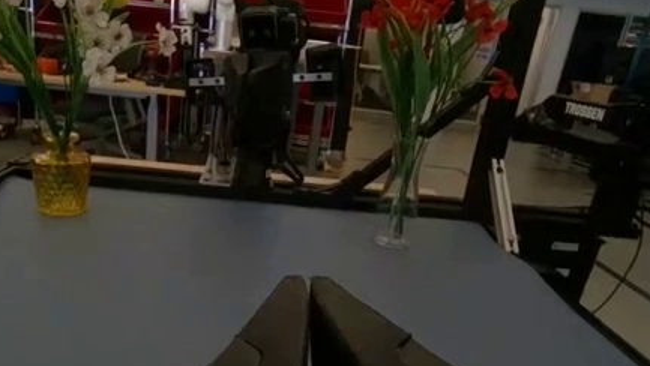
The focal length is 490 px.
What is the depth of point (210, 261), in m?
0.543
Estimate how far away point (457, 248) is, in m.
0.662
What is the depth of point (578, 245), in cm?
78.9
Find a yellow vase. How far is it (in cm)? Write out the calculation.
Pixel: (60, 170)
Opposite edges: (61, 153), (61, 215)
Span in pixels = 215 - 153 = 62 px
Actual span ≈ 7.8 cm
Distance = focal length × actual span / span in pixels = 490 × 7.8 / 62 = 61.6 cm
